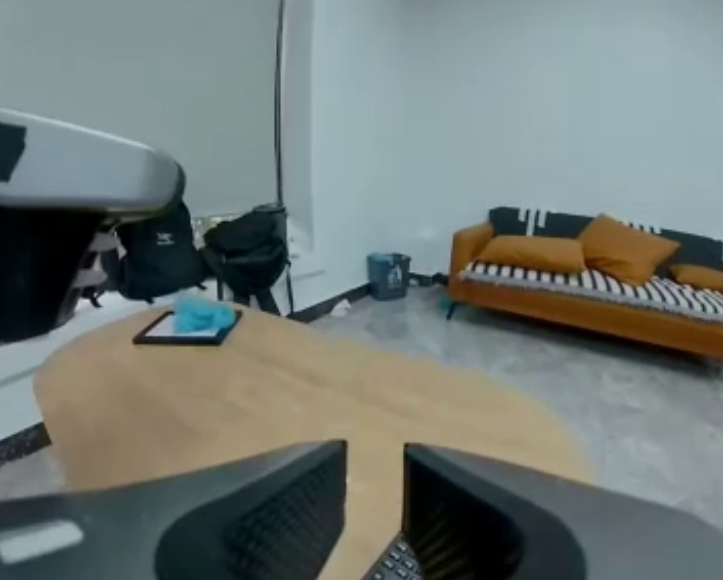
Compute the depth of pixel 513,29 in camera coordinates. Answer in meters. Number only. 1.530
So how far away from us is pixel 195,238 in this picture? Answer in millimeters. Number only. 1258
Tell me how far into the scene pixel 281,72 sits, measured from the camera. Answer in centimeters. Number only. 144.6
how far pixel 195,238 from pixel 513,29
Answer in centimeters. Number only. 228.9
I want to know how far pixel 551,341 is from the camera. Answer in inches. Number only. 58.1
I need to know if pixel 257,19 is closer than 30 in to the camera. No
